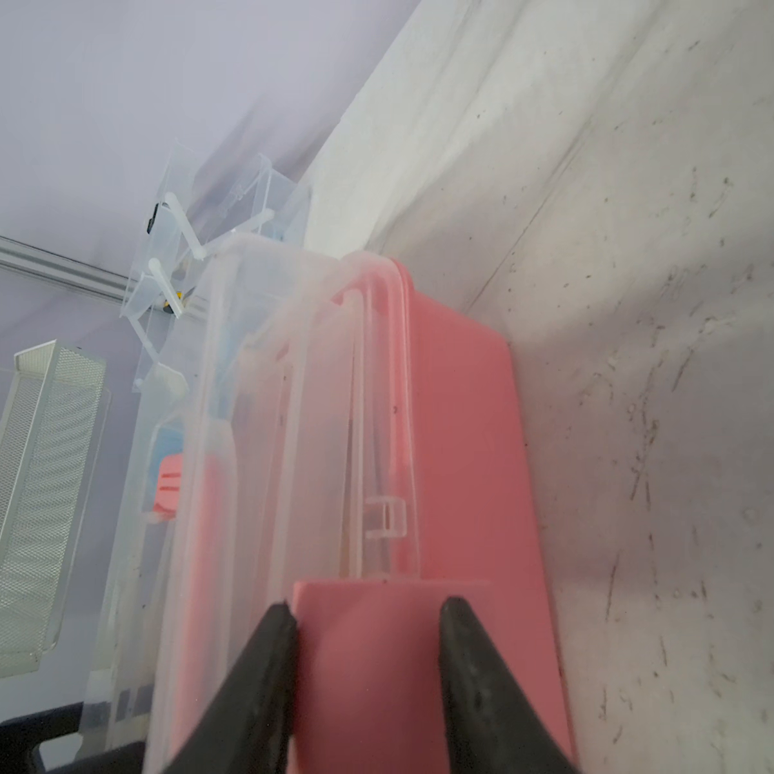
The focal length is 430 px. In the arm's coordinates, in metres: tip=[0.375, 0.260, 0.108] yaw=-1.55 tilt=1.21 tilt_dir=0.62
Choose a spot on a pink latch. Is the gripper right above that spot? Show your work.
Pink latch: at (375, 670)
Spot straight below the gripper: (365, 627)
Gap right in the picture ≈ 0.009 m
Gap up in the picture ≈ -0.006 m
Picture right, in the arm's axes = (cos(yaw), sin(yaw)) = (cos(-1.55), sin(-1.55)) = (0.021, -1.000)
Picture up, in the arm's axes = (-sin(yaw), cos(yaw)) = (1.000, 0.021)
Move = gap right × picture right + gap up × picture up = 0.009 × (0.021, -1.000) + (-0.006) × (1.000, 0.021) = (-0.006, -0.009) m
Target = tip + move = (0.375, 0.260) + (-0.006, -0.009) = (0.369, 0.251) m
Length of the move = √((-0.006)² + (-0.009)²) = 0.011 m
Lined up (within 0.02 m)? 0.011 < 0.02, so yes
